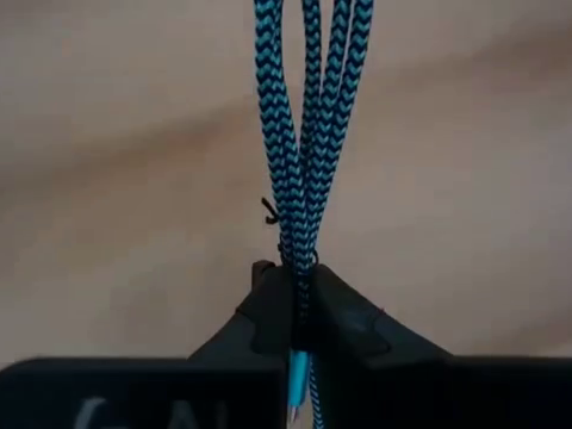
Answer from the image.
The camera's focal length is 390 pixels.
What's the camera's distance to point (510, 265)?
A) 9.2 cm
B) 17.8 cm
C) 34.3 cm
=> B) 17.8 cm
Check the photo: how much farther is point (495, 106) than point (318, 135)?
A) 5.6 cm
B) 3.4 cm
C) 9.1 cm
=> C) 9.1 cm
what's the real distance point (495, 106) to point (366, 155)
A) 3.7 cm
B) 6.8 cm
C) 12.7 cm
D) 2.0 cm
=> B) 6.8 cm
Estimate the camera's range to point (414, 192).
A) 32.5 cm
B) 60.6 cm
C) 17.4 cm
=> C) 17.4 cm
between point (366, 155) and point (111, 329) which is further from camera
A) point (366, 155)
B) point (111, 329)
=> A) point (366, 155)
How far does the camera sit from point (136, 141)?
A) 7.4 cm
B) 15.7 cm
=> B) 15.7 cm
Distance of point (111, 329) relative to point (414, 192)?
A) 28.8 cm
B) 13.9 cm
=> B) 13.9 cm
